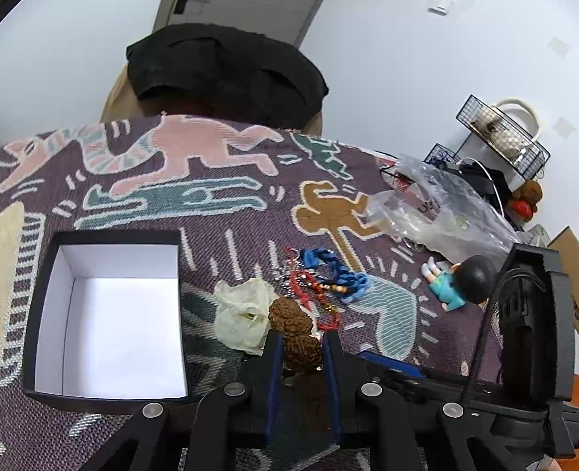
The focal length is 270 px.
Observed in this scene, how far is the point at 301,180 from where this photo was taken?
39.6cm

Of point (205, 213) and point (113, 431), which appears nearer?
point (113, 431)

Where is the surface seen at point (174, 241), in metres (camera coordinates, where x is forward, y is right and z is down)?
(0.181, -0.082, 0.003)

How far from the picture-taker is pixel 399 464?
0.041 metres

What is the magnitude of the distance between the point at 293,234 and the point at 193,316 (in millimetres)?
151

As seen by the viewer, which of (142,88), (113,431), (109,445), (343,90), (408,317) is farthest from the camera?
(343,90)

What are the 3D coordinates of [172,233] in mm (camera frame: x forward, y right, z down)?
(178, -83, -3)

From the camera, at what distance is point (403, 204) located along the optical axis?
0.393 metres

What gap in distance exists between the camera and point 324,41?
47.98 inches

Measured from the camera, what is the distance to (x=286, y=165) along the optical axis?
1.351 feet

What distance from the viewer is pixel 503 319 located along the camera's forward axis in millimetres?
142

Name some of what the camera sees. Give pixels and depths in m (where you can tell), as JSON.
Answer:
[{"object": "crumpled cream fabric pouch", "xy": [242, 313], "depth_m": 0.188}, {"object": "crinkled clear plastic bag", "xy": [435, 212]}]

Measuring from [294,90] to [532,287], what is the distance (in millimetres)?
583

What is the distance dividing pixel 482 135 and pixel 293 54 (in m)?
0.534

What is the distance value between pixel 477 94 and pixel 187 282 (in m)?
0.958

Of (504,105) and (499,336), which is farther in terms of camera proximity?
(504,105)

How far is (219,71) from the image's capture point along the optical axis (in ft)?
1.636

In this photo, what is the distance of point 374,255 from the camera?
0.334m
